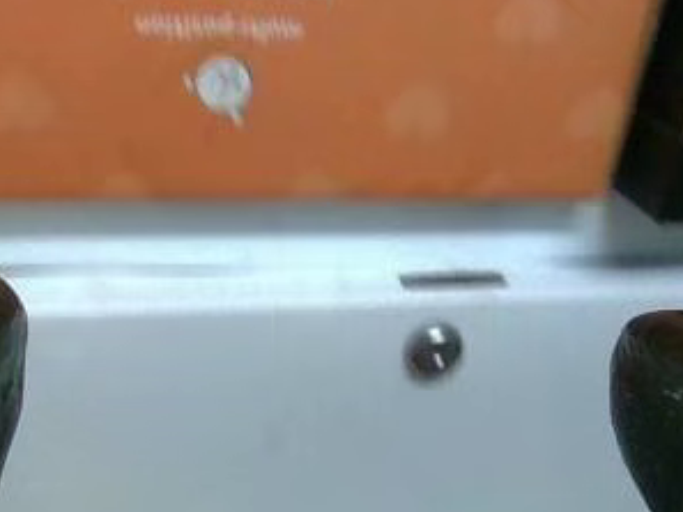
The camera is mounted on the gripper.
Would you say the surface at (352, 285) sits under 70 cm away from the camera? Return a boolean.
Answer: True
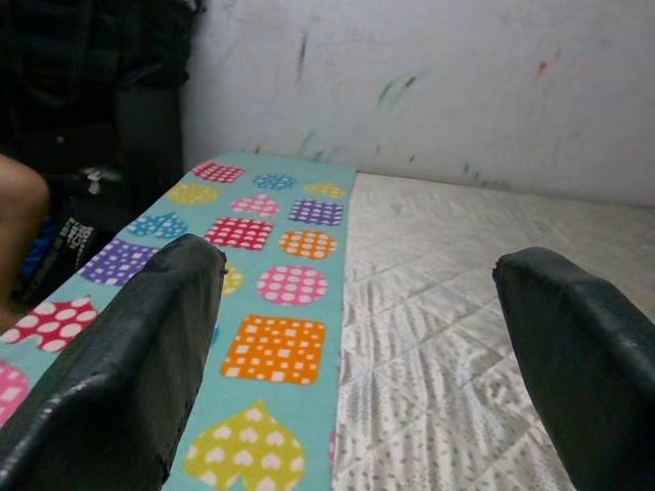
Would you say the surface at (393, 296) sits under 38 cm away from the camera? Return a boolean.
Answer: False
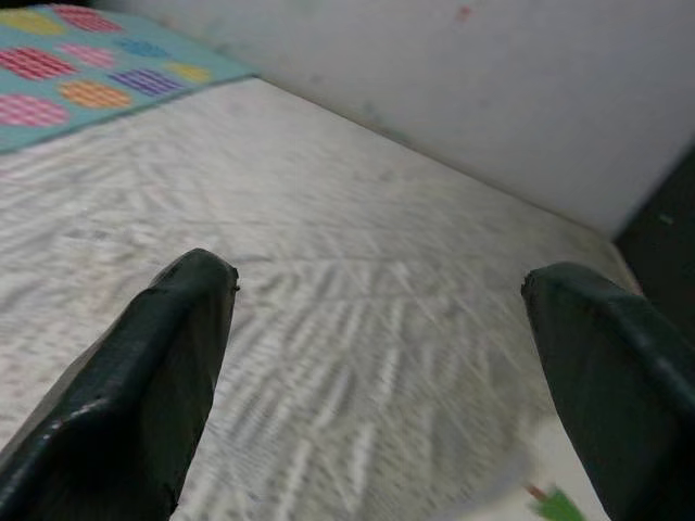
Would you say the surface at (661, 375) sits under 10 cm away from the camera? Return a boolean.
Answer: True
